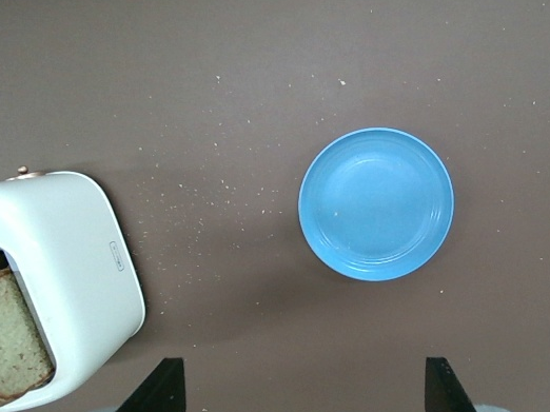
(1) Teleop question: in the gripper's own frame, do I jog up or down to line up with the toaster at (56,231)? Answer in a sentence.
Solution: It's up.
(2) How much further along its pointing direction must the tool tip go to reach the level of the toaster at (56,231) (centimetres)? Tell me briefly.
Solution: About 23.9 centimetres, forward only.
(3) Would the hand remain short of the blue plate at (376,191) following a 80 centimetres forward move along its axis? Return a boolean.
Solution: false
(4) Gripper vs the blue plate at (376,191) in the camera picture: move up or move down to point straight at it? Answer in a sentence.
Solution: Go up.
